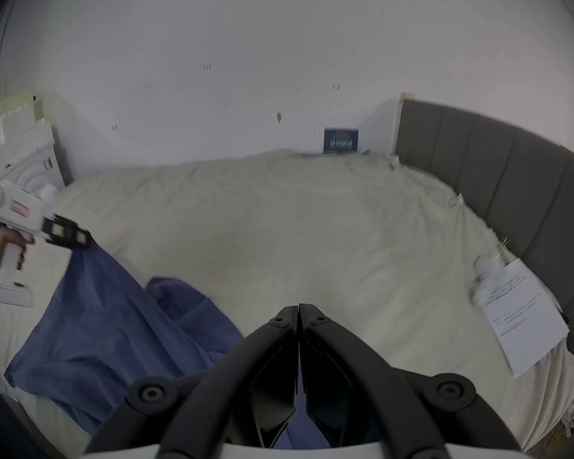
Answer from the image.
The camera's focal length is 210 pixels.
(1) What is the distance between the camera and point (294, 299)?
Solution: 12.6 inches.
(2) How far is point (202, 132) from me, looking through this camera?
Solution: 37.2 inches.
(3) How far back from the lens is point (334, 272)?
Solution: 14.1 inches.
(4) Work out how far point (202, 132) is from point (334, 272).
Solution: 38.1 inches.
